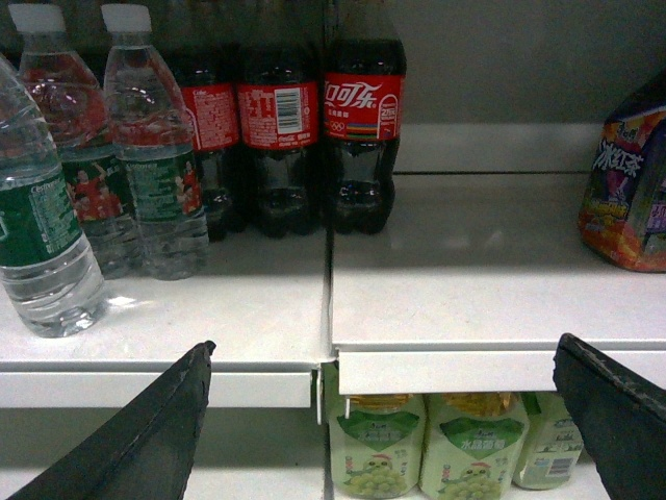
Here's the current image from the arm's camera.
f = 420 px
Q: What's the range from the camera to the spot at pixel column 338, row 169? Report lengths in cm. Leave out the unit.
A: 42.6
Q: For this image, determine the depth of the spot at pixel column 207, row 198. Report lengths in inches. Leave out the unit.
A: 16.8
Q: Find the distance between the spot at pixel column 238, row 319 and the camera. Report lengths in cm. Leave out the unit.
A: 34.6
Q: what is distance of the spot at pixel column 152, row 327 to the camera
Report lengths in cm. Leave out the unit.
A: 33.4
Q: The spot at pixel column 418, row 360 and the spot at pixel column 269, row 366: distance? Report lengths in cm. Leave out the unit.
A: 10.8
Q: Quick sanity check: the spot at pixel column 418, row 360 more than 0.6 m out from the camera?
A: no
